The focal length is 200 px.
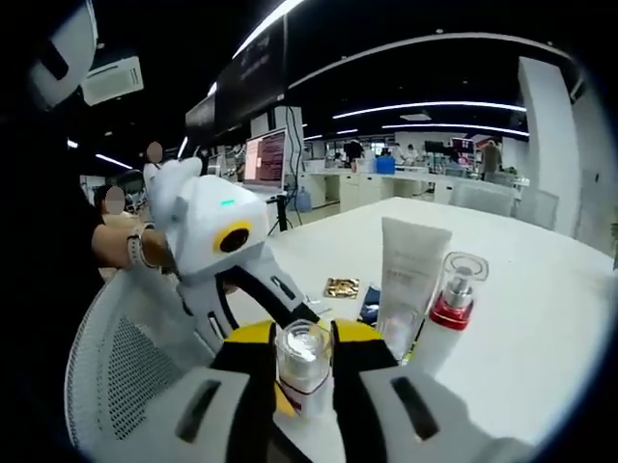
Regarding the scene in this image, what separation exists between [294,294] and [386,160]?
3027mm

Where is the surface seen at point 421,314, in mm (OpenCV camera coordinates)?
(95, 70, 138)

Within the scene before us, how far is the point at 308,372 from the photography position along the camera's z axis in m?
0.09

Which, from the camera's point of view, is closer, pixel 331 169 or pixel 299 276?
pixel 299 276

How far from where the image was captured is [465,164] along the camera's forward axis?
10.930ft

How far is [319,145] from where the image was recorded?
5.26 meters

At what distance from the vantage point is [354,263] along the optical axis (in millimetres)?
465

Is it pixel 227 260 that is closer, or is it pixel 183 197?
pixel 183 197

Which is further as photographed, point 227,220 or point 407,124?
point 407,124

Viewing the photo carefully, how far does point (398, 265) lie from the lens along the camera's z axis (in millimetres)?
154

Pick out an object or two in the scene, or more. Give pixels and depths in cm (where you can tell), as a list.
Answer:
- clear-capped bottle (304, 365)
- white tube (408, 280): 14.7 cm
- table (541, 319)

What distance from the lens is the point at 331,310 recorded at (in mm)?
323

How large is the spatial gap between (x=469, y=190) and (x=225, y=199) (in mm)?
1334

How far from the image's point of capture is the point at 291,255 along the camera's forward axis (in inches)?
21.34

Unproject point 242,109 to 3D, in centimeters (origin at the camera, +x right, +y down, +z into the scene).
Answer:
(-23.9, -45.9, 64.1)

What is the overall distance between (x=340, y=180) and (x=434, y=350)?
10.562 feet

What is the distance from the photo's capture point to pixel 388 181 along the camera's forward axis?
269.9cm

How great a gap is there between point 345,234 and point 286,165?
1.027ft
